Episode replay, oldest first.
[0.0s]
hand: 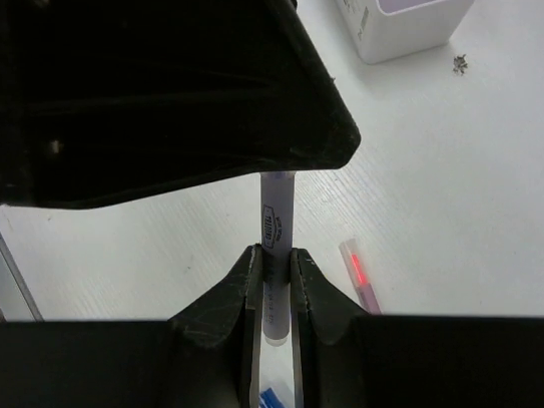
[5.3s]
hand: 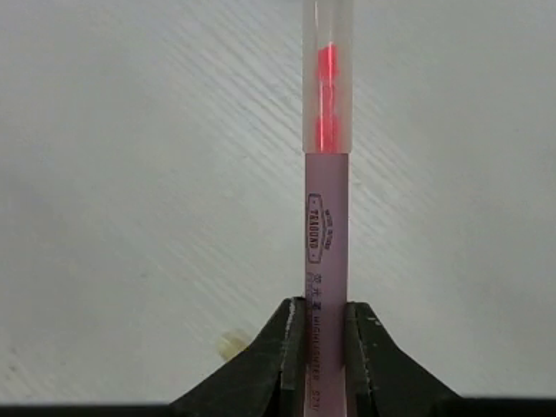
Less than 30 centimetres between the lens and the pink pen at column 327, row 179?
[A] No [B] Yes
B
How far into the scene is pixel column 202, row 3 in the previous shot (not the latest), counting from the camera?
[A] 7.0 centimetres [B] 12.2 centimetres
A
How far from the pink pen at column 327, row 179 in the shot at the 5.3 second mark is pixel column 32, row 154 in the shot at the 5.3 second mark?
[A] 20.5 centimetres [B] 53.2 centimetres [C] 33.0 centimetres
A
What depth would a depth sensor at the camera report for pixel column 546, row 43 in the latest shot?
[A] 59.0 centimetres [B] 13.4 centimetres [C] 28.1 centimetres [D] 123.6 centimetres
C
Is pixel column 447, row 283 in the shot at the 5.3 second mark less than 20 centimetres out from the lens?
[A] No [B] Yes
A
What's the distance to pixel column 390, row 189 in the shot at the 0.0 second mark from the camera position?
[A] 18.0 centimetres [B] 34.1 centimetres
B
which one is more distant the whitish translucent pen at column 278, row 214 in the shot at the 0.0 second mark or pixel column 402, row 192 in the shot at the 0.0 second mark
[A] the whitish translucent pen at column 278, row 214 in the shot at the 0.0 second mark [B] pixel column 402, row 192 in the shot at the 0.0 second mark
B
